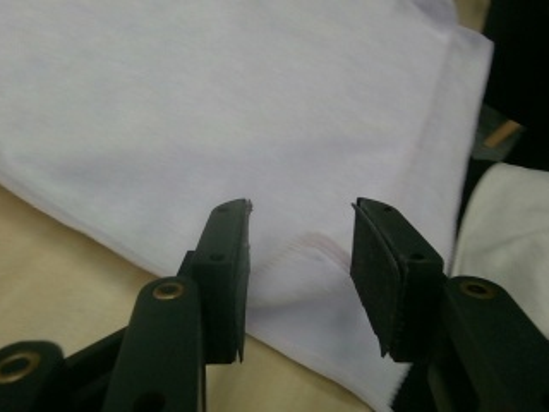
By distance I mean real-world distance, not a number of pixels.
| Euclidean point (458, 220)–point (417, 304) | 24.0 cm |
| point (410, 126) camera distance | 24.6 cm |
| estimated depth of point (417, 304) | 7.5 cm |
| shallower of point (488, 167) and point (194, 55) | Point (194, 55) |
| farther item, point (412, 241) vs point (376, 133) | Point (376, 133) |
| point (376, 133) distance from point (488, 167) | 16.4 cm |
| distance between point (194, 55) and point (410, 126) | 14.6 cm |
